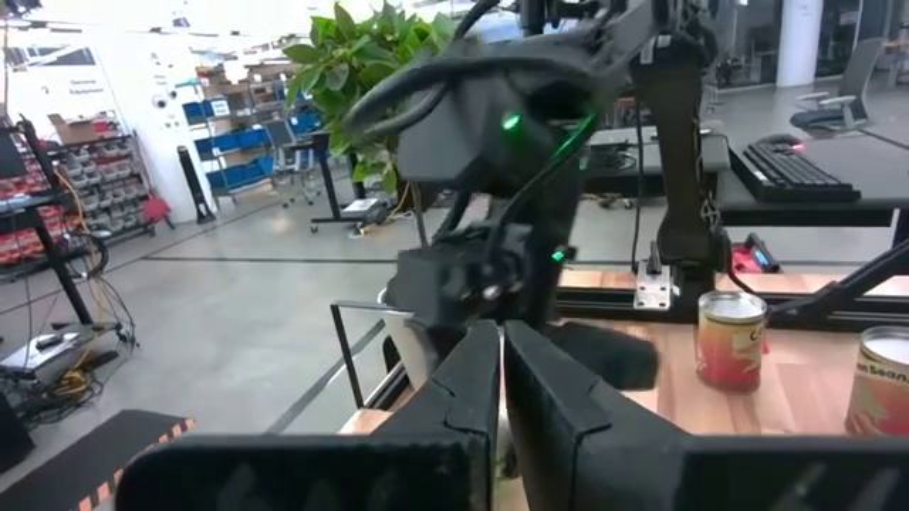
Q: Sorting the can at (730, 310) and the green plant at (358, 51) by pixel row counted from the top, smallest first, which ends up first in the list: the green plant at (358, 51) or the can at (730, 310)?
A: the green plant
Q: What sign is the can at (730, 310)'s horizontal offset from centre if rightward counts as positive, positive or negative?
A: positive
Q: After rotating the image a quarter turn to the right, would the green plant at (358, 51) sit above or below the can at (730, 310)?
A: above
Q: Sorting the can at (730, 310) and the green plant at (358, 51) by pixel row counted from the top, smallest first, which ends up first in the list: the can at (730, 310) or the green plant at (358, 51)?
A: the green plant
